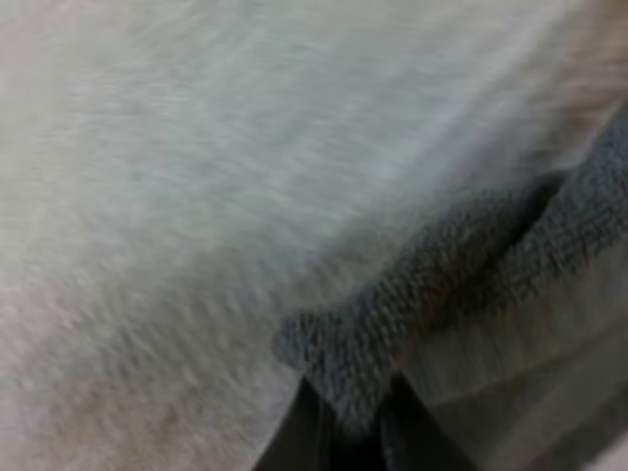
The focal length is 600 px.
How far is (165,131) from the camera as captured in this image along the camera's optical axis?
0.826 feet

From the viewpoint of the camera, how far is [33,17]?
0.797 ft

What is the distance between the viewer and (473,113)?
19.8 centimetres

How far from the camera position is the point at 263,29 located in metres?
0.257

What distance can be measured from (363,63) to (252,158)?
50mm

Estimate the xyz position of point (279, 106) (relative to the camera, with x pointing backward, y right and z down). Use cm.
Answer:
(-19.6, -1.5, -4.6)

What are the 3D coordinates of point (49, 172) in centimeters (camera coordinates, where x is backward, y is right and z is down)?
(-24.6, -11.2, -3.0)

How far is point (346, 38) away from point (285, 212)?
0.103m

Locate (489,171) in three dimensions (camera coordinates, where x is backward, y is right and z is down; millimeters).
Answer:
(-198, 55, -25)

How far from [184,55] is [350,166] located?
0.106m

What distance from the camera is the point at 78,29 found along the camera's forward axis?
0.805 ft

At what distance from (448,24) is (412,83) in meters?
0.084

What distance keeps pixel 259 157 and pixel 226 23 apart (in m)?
0.094

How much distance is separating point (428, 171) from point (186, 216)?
78 mm

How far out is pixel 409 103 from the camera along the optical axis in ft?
0.643

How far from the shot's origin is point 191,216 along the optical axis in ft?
0.613

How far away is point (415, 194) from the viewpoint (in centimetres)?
19.2

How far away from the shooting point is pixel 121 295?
18.7 centimetres
